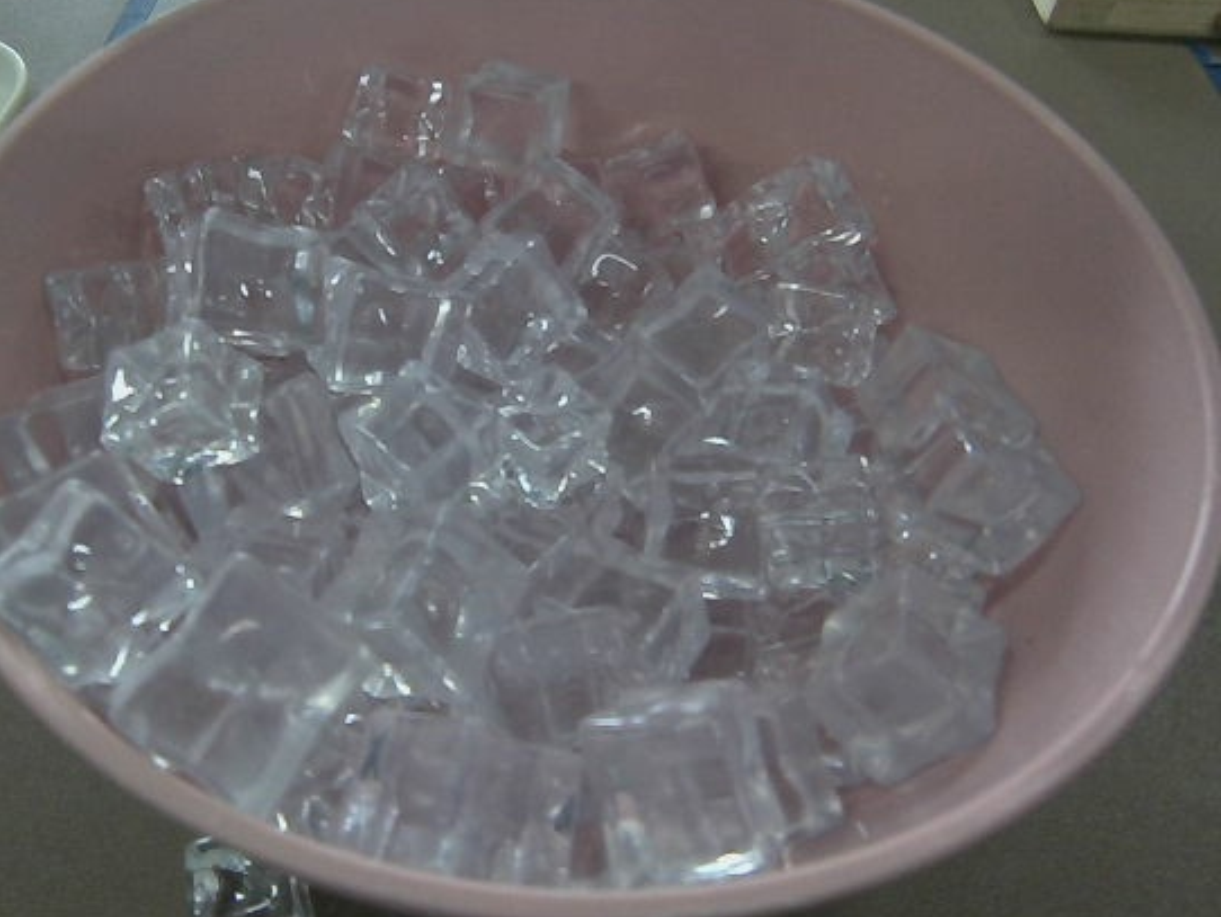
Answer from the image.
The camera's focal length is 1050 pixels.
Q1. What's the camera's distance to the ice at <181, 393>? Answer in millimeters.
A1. 166 millimeters from the camera.

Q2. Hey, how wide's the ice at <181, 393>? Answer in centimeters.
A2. I'd say 2.4 centimeters.

